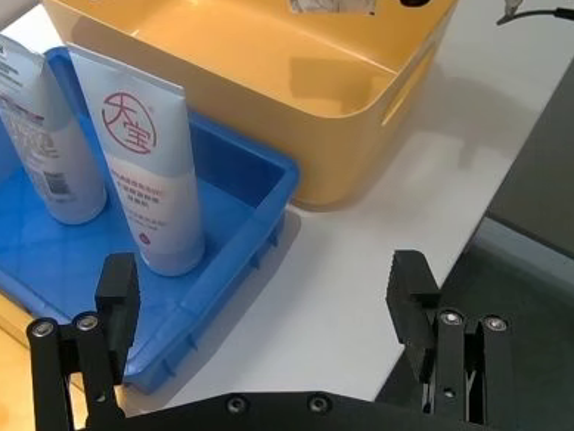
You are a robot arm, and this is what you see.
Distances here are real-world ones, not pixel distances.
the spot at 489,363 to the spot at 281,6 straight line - 45 cm
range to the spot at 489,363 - 14 cm
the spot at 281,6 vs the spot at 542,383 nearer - the spot at 281,6
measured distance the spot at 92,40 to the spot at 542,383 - 112 cm
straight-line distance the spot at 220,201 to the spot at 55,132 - 15 cm
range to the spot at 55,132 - 35 cm
